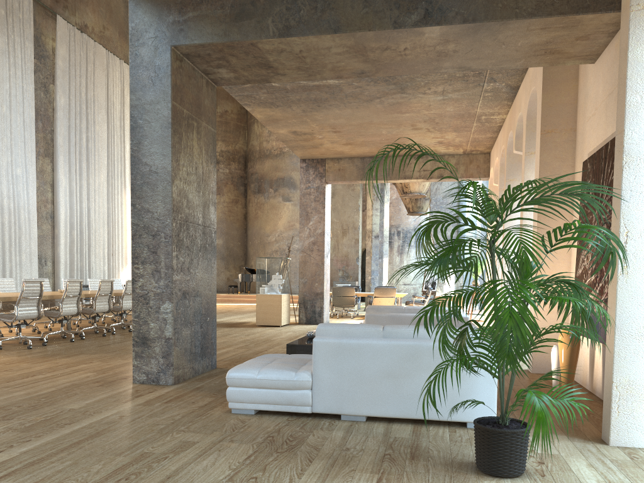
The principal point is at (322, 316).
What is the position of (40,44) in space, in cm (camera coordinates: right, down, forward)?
(-799, -772, 1569)

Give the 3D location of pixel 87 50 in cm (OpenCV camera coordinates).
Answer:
(-743, -840, 1748)

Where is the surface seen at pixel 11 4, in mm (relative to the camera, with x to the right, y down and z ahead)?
(-8095, -8125, 14416)

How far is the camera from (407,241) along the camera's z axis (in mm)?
25701

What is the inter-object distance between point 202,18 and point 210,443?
398 cm

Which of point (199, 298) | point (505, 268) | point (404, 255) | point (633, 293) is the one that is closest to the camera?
point (633, 293)

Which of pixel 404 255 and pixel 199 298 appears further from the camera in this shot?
pixel 404 255

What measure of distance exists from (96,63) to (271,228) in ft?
36.0

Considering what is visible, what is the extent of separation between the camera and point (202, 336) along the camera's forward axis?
6124 mm

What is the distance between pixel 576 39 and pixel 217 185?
2434cm

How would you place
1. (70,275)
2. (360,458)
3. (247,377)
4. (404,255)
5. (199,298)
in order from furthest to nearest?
(404,255)
(70,275)
(199,298)
(247,377)
(360,458)

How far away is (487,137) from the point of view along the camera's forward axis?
35.1 ft

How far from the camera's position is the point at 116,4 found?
63.3ft

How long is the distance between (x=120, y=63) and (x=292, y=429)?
19494 mm

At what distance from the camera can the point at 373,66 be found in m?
5.69

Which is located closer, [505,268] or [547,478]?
[547,478]

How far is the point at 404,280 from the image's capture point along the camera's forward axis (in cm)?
2584

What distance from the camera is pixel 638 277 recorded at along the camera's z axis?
3514mm

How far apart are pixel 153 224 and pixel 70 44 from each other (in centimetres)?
1469

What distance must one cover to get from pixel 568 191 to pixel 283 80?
4226mm

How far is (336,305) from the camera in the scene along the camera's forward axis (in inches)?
598

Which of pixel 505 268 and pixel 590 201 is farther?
pixel 505 268

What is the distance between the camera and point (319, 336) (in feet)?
13.9
